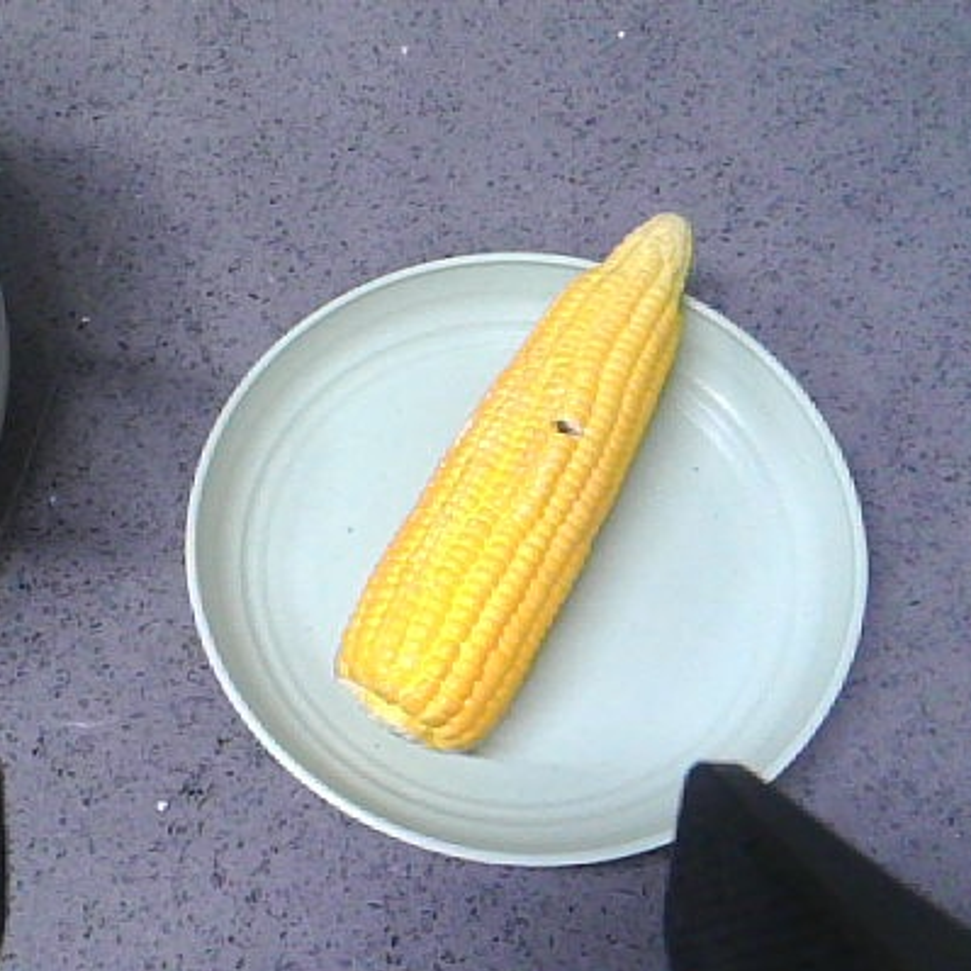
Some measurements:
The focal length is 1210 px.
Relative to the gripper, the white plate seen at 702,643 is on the right.
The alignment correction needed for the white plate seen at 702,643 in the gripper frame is 4.1 in to the right and 3.3 in down.
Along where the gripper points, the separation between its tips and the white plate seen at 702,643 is 8.6 in.
